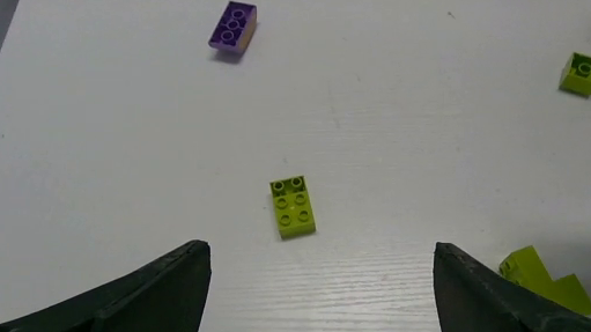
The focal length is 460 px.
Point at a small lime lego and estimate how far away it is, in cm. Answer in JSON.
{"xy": [583, 73], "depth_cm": 44.7}
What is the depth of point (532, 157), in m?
0.432
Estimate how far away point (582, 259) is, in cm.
38.8
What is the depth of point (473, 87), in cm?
46.8
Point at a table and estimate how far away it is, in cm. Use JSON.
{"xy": [322, 256], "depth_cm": 39.4}
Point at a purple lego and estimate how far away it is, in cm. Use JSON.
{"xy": [233, 29], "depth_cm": 48.0}
